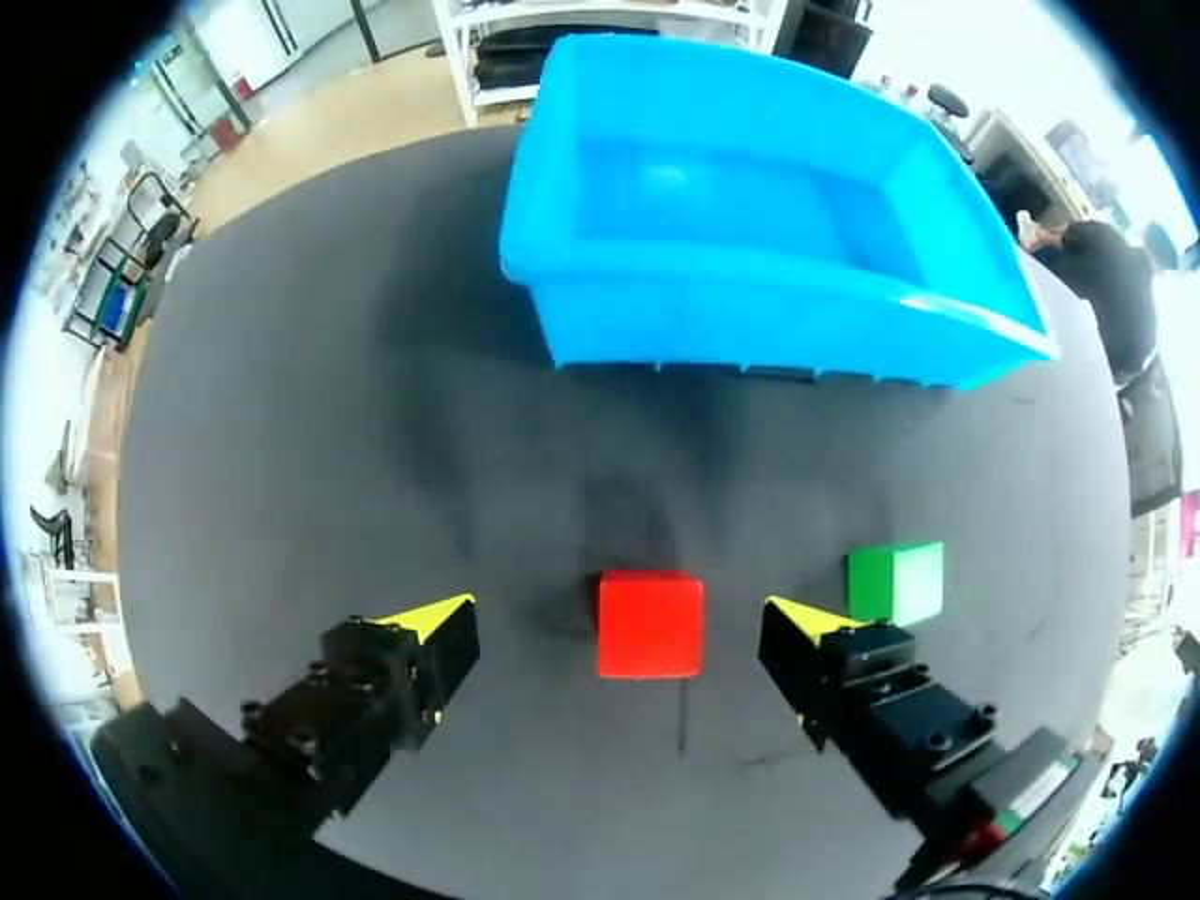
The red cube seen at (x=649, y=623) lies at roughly 10.3 centimetres from the camera.
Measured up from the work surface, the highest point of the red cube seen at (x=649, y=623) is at 2.8 centimetres.
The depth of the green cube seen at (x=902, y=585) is 10.6 centimetres.
